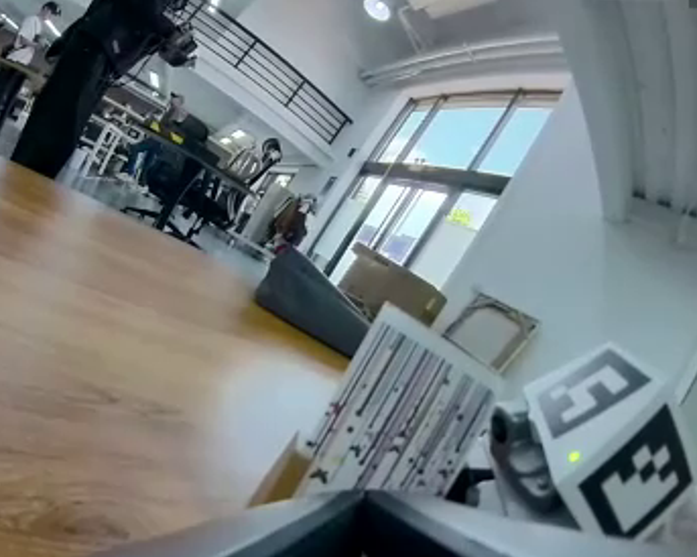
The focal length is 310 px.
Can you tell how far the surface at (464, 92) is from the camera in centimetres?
489

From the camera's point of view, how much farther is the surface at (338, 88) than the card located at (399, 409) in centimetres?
597

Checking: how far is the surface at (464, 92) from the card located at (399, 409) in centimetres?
610

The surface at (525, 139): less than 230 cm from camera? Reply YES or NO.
NO

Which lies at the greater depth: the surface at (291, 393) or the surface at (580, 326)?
surface at (580, 326)

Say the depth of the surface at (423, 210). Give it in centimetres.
441

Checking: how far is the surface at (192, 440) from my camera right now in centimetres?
17

